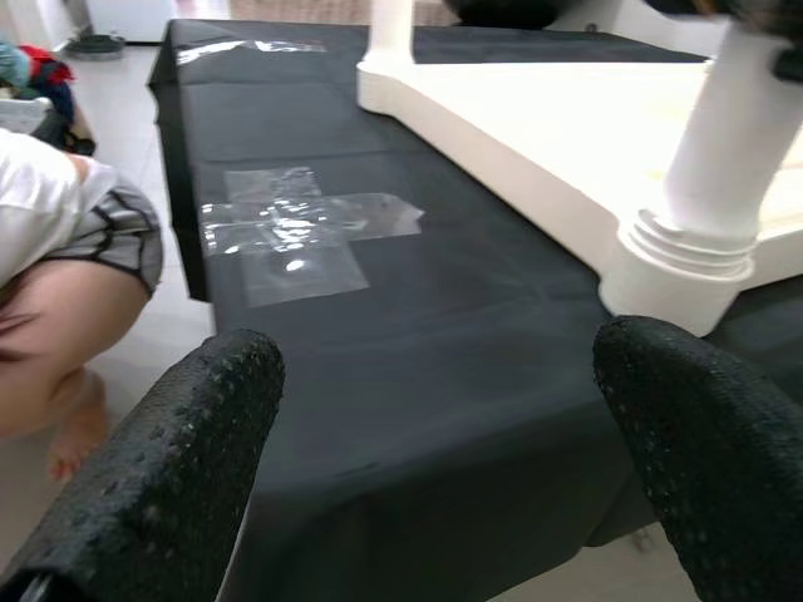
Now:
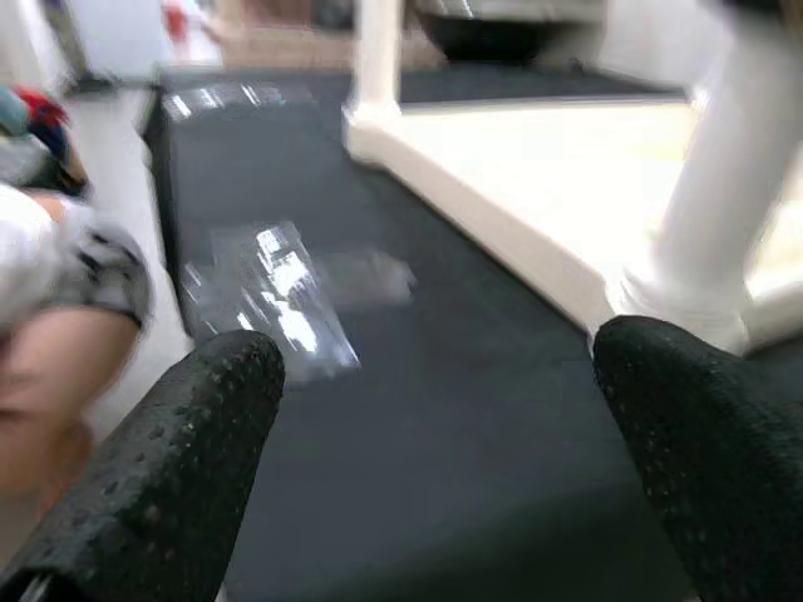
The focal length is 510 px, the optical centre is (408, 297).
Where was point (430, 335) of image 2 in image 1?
[440, 267]
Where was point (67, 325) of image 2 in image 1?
[76, 275]
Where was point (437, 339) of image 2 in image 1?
[446, 270]
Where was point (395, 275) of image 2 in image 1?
[406, 213]
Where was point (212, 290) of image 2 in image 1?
[227, 226]
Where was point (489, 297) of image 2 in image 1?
[498, 237]
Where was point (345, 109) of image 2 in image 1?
[356, 62]
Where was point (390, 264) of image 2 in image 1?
[401, 204]
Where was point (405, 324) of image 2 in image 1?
[415, 256]
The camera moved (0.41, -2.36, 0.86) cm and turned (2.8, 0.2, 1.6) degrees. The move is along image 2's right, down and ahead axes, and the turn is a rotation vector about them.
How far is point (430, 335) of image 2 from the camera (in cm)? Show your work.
Same point in image 1: (440, 267)
Lens distortion: small
Corrected for the turn = (440, 267) rotated by (-2.8, -0.2, -1.6) degrees = (438, 291)
Shift in y = 291 − 335 = -44 px
Pixels from centre = 291 − 297 = -6 px
Depth = (focal length × move down − pixels from centre × move ahead) / shift = (510 × (-2.36) − (-6) × 0.86) / (-44) = (-1203.6 − (-5.16)) / (-44) = -1198.44 / (-44) = 27.2 cm
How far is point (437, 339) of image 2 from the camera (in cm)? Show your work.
Same point in image 1: (446, 270)
Lens distortion: small
Corrected for the turn = (446, 270) rotated by (-2.8, -0.2, -1.6) degrees = (444, 294)
Shift in y = 294 − 339 = -45 px
Pixels from centre = 294 − 297 = -3 px
Depth = (focal length × move down − pixels from centre × move ahead) / shift = (510 × (-2.36) − (-3) × 0.86) / (-45) = (-1203.6 − (-2.58)) / (-45) = -1201.02 / (-45) = 26.7 cm
